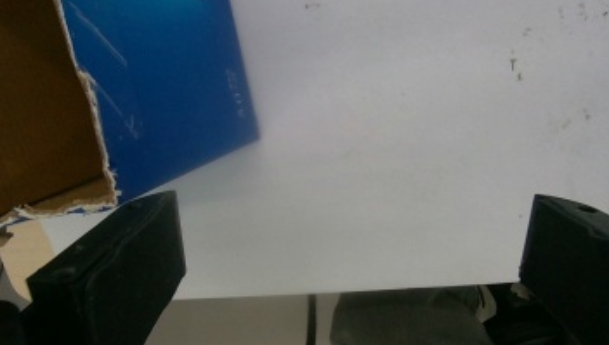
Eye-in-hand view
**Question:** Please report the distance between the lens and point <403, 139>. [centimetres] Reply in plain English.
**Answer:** Looking through the camera, point <403, 139> is about 27.4 centimetres away.

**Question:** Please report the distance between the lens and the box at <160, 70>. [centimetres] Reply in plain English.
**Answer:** Looking through the camera, the box at <160, 70> is about 17.5 centimetres away.

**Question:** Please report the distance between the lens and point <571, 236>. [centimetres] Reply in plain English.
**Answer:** Looking through the camera, point <571, 236> is about 7.2 centimetres away.

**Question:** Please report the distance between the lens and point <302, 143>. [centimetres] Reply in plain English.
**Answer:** Looking through the camera, point <302, 143> is about 28.9 centimetres away.

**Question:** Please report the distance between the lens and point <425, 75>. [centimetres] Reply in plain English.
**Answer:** Looking through the camera, point <425, 75> is about 26.1 centimetres away.

